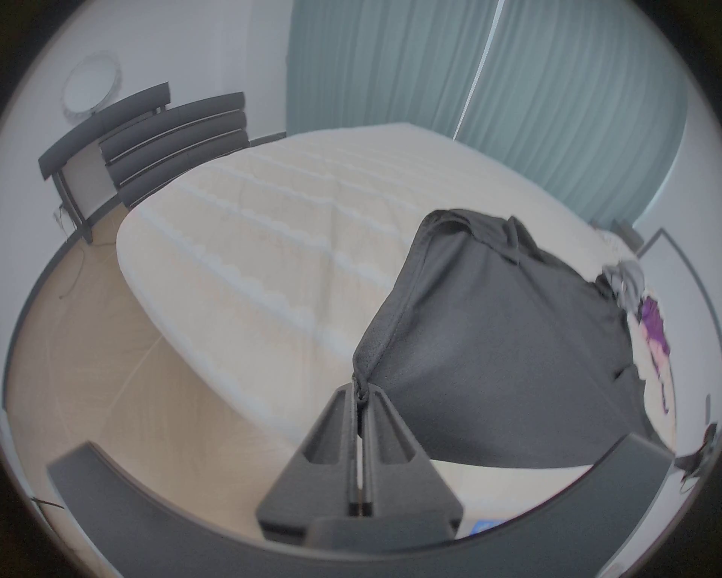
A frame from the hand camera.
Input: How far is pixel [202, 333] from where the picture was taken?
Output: 13.0 centimetres.
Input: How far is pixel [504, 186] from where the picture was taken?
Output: 50.9 centimetres.
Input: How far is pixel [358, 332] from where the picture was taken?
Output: 15.2 centimetres.
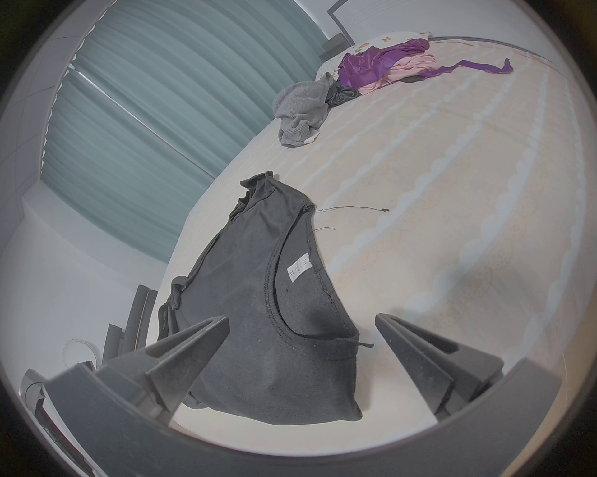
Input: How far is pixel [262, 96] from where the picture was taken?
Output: 109.0 centimetres.
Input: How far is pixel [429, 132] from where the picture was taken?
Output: 14.6 centimetres.
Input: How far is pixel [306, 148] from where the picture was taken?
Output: 32.8 centimetres.
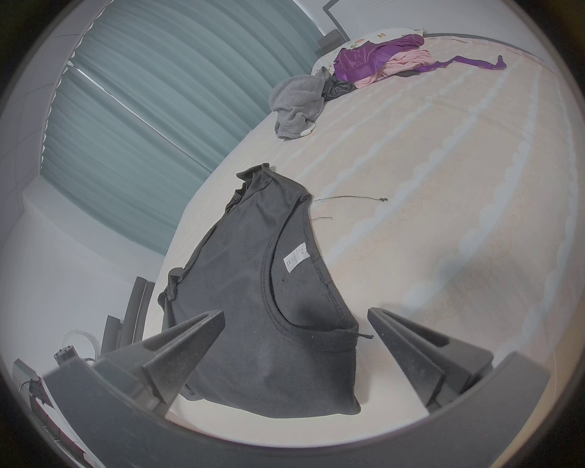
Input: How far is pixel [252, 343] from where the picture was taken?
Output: 14.4 centimetres.
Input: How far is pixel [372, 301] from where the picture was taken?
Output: 10.7 centimetres.
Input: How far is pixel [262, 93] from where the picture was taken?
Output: 109.2 centimetres.
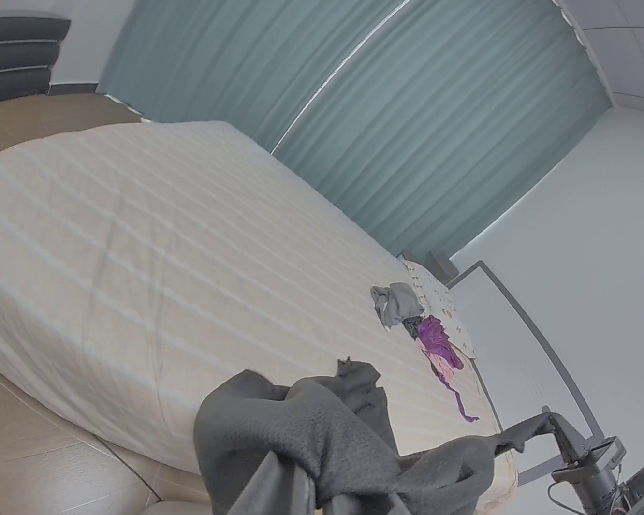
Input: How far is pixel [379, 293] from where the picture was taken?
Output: 97.0 centimetres.
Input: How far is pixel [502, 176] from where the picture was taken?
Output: 175.1 centimetres.
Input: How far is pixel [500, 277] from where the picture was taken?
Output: 154.4 centimetres.
